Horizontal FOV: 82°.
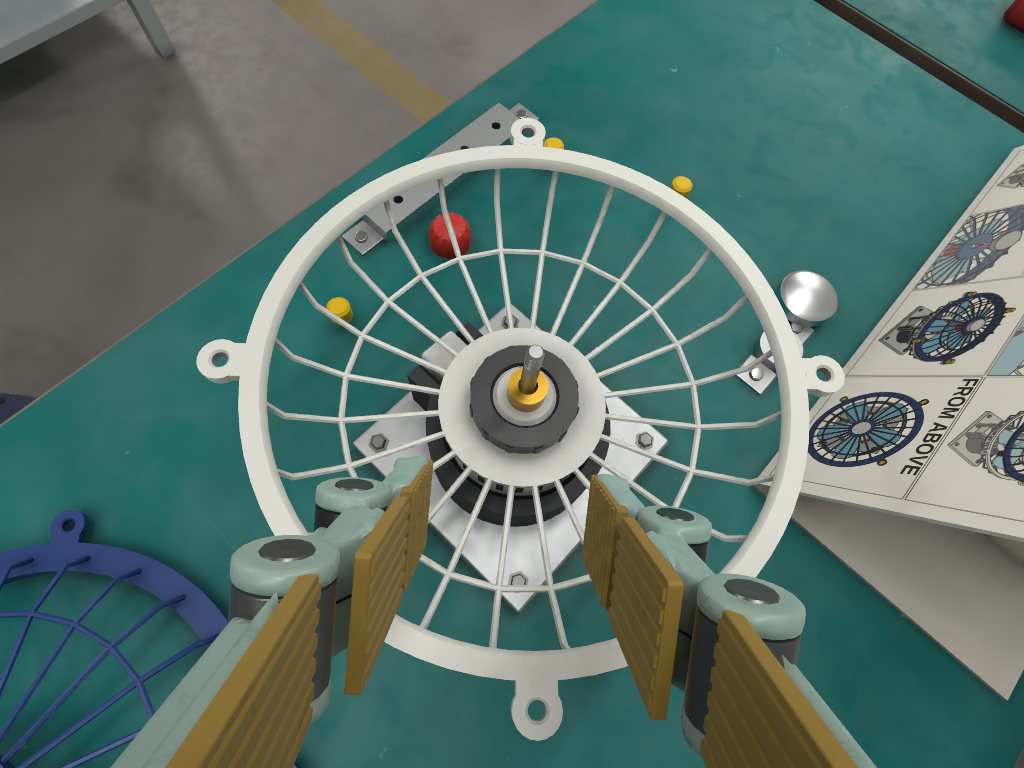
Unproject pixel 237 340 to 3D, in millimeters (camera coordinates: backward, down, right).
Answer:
(-415, -31, -193)

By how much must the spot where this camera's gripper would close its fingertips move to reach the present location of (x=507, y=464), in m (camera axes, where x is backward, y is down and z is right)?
(-0.109, -0.007, -0.001)

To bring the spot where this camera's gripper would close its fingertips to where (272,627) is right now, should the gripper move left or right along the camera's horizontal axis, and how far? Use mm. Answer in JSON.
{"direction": "left", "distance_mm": 37}

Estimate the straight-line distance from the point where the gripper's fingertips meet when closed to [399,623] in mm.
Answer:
68

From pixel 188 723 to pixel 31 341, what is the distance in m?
1.500

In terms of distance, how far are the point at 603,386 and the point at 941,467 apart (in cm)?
19.5

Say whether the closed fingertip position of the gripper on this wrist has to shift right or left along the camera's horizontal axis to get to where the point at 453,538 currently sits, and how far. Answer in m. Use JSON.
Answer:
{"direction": "left", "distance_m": 0.035}

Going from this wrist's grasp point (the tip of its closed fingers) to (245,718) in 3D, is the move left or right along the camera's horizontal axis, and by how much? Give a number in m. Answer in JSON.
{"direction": "left", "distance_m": 0.033}

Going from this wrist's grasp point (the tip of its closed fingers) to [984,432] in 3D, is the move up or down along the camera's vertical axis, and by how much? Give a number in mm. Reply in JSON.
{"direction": "up", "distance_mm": 23}

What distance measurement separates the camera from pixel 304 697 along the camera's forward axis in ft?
0.363

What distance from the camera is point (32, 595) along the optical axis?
34.8 cm

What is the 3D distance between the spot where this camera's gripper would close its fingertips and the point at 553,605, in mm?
96

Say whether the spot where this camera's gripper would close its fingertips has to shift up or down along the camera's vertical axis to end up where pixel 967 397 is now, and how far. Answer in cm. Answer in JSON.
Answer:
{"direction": "up", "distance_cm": 4.1}

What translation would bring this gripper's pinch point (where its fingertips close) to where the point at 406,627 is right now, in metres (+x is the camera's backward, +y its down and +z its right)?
(-0.032, 0.045, -0.040)

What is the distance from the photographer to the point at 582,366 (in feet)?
1.070

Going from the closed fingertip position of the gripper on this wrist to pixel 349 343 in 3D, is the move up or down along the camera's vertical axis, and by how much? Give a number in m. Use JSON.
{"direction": "up", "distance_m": 0.078}

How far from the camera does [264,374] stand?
26.1 centimetres

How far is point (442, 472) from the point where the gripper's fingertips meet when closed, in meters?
0.146

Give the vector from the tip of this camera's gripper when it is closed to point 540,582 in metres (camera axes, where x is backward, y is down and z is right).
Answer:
(-0.164, 0.072, 0.018)

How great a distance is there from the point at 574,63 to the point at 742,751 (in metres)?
0.562
